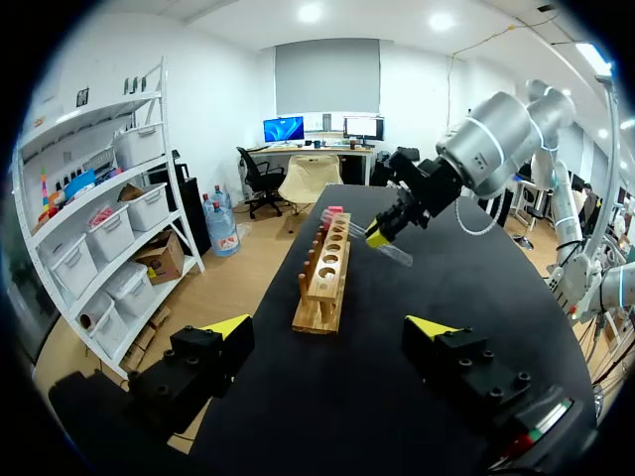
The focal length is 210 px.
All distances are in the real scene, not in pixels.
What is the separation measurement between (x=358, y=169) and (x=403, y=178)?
2508 mm

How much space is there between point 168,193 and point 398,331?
1761 mm

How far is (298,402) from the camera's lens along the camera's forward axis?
0.20 m

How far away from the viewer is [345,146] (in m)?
2.39

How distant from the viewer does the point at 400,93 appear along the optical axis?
7.535 feet

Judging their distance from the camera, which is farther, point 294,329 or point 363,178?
point 363,178

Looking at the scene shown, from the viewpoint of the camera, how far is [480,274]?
0.38 metres

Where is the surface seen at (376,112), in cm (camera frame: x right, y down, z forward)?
(70.1, -185.6, 251.4)

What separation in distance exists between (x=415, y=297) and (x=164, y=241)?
5.189 ft

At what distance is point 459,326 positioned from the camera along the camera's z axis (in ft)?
0.90

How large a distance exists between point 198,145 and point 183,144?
239mm

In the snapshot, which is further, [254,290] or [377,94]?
[377,94]

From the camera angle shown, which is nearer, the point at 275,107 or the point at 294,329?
the point at 294,329

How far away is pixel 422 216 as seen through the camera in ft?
0.98

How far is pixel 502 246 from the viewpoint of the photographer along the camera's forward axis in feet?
1.56

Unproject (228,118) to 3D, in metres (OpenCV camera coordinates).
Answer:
(-1.254, -1.576, 2.101)

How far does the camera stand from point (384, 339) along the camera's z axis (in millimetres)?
274

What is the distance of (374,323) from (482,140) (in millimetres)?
325

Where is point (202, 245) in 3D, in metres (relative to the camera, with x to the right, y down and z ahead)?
(-1.180, 0.029, 1.734)

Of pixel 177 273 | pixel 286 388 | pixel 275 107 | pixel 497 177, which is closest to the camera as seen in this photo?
pixel 286 388

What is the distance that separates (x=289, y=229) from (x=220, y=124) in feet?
5.24

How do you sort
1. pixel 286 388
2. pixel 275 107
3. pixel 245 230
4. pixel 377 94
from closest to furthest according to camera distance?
pixel 286 388 < pixel 245 230 < pixel 377 94 < pixel 275 107

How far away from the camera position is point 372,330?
289 mm
